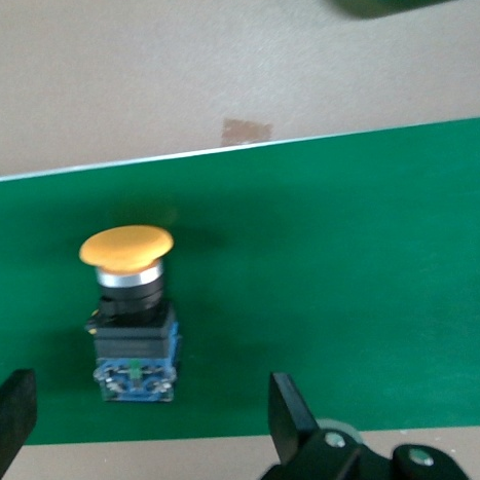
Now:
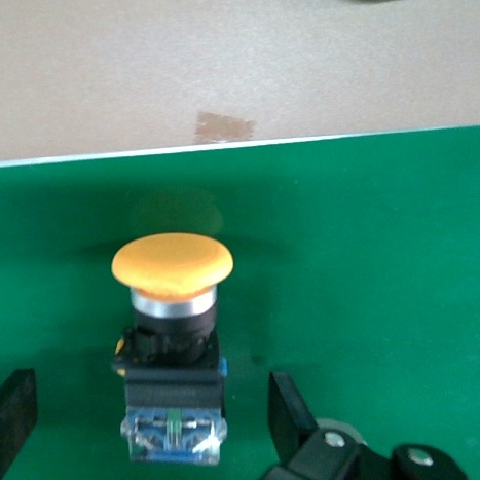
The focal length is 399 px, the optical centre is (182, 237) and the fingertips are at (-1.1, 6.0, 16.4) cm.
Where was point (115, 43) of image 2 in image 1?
[154, 66]
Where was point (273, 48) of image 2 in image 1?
[286, 62]
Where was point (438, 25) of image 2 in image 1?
[429, 33]
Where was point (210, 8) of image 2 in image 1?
[231, 32]
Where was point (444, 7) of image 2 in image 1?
[434, 18]
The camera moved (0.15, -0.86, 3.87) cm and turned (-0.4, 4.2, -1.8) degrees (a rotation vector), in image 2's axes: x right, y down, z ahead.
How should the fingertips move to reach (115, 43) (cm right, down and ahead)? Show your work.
Match in image 1: (154, 66)
Lens distortion: small
Without the rotation = (154, 66) rotated by (0.4, -4.2, 1.8) degrees = (130, 60)
Shift in y = 60 - 43 = 17 px
Pixels from centre = 60 - 237 = -177 px
Depth = (focal length × move down - pixels from centre × move ahead) / shift = (399 × (-0.86) - (-177) × 3.87) / 17 = (-343.14 - (-684.99)) / 17 = 341.85 / 17 = 20.1 cm
Right of the camera = (x - centre x) × depth / focal length = (115 - 182) × 20.1 / 399 = -3.4 cm
Down from the camera = (y - centre y) × depth / focal length = (43 - 237) × 20.1 / 399 = -9.8 cm
From the fingertips = (right, down, depth) - fingertips = (-3.4, -9.8, 20.1) - (-1.1, 6.0, 16.4) = (-2.3, -15.8, 3.7) cm
Between the fingers? no
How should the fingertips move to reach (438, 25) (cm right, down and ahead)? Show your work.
Match in image 1: (429, 33)
Lens distortion: small
Without the rotation = (429, 33) rotated by (0.4, -4.2, 1.8) degrees = (397, 45)
Shift in x = 397 - 438 = -41 px
Pixels from centre = 397 - 182 = 215 px
Depth = (focal length × move right - pixels from centre × move ahead) / shift = (399 × 0.15 - 215 × 3.87) / (-41) = (59.85 - 832.05) / (-41) = -772.2 / (-41) = 18.8 cm
Right of the camera ≈ 12.2 cm
Down from the camera ≈ -10.1 cm
From the fingertips = (right, down, depth) - fingertips = (12.2, -10.1, 18.8) - (-1.1, 6.0, 16.4) = (13.3, -16.1, 2.4) cm
Between the fingers? no
